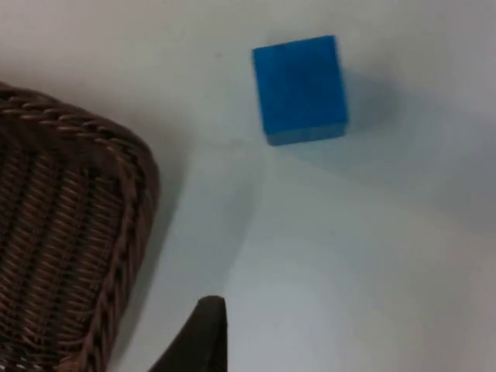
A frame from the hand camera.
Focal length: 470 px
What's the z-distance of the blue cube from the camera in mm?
268 mm.
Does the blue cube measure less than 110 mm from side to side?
Yes.
